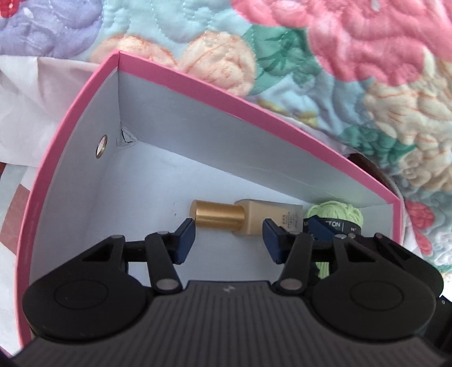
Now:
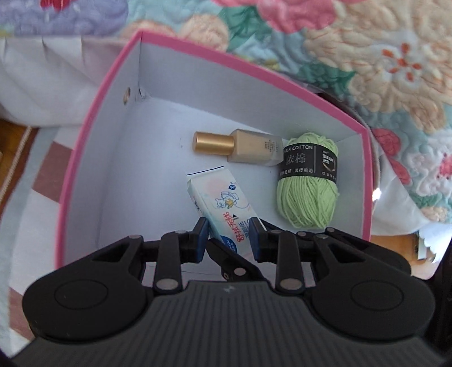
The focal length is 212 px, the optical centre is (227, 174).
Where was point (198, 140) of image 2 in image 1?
[197, 211]
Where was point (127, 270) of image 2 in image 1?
on the gripper
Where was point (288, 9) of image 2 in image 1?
[353, 44]
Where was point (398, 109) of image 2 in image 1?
[446, 190]
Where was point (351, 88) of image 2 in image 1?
[402, 161]
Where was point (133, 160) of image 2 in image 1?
[112, 229]
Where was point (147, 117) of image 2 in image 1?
[132, 171]
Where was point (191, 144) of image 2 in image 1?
[189, 213]
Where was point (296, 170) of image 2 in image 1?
hidden
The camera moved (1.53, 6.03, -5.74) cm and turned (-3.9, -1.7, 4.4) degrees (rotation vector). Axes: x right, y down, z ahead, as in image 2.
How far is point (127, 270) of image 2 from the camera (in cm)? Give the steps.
Same point in image 1: it moves with the camera, so can't triangulate
Depth ~ 6.3 cm
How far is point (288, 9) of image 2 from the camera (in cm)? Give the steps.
Same point in image 1: (353, 44)
Lens distortion: too large to triangulate
Depth ~ 13.9 cm
